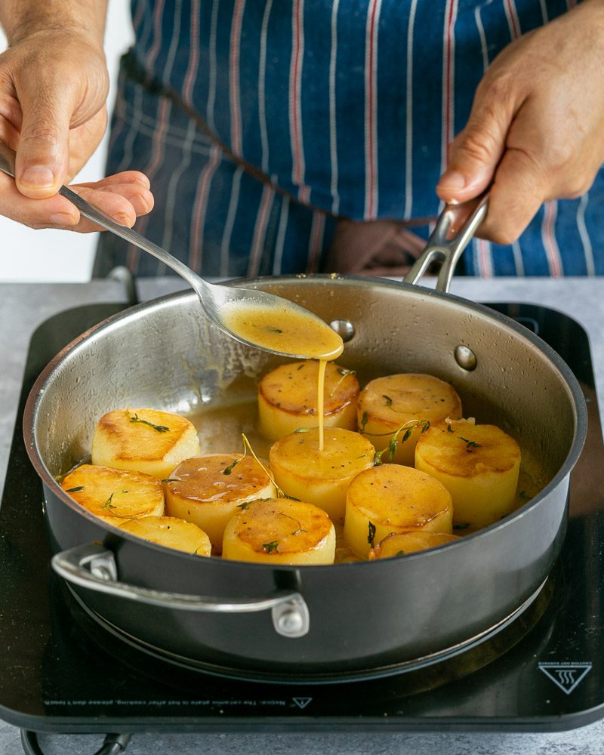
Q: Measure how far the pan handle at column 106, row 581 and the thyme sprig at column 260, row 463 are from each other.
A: Approx. 176 mm
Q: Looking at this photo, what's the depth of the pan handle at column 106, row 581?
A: Approx. 595 mm
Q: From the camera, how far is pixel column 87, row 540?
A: Approx. 631 mm
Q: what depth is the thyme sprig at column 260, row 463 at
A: Approx. 756 mm
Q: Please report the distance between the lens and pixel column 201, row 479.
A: Approx. 740 mm
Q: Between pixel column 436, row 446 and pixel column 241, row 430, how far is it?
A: Approx. 138 mm
